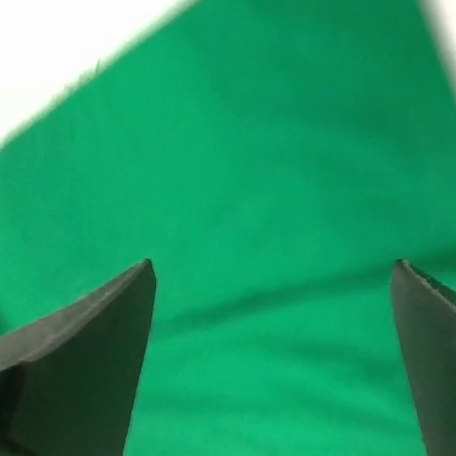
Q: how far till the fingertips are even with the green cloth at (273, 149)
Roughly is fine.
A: Roughly 9 cm
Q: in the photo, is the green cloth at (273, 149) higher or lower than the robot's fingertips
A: Higher
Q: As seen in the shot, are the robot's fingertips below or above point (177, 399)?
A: Above
